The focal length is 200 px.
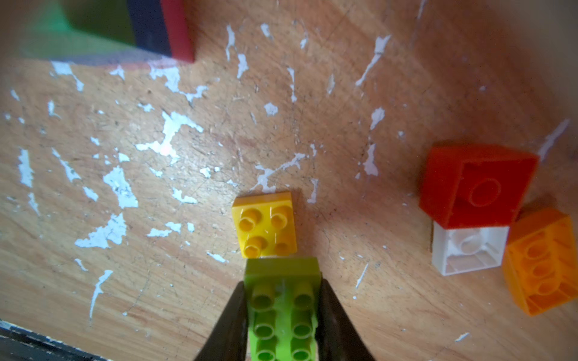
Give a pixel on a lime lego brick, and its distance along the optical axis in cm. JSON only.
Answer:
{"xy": [283, 309], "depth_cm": 8.7}

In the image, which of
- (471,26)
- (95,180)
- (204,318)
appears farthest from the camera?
(204,318)

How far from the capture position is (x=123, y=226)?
11.9cm

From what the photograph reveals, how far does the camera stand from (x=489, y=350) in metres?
0.16

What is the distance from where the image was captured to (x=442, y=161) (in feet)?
0.30

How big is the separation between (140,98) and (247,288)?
0.09 m

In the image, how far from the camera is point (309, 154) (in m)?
0.10

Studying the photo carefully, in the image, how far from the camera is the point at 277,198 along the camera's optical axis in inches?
4.19

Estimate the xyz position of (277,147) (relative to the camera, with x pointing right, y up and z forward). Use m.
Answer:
(-0.003, 0.013, 0.104)

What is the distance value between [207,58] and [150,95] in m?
0.03

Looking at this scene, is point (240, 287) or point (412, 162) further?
point (412, 162)

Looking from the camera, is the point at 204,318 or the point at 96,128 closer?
the point at 96,128

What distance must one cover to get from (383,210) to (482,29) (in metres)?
0.09

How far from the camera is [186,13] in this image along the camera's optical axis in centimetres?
8.4

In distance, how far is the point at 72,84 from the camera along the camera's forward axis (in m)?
0.09

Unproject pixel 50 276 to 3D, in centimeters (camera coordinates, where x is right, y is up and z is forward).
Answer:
(-15.2, -6.2, 13.1)

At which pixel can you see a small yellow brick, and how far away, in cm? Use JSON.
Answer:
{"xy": [266, 225], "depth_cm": 10.7}

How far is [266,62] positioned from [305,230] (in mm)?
86

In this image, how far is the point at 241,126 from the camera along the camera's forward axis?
0.10 metres
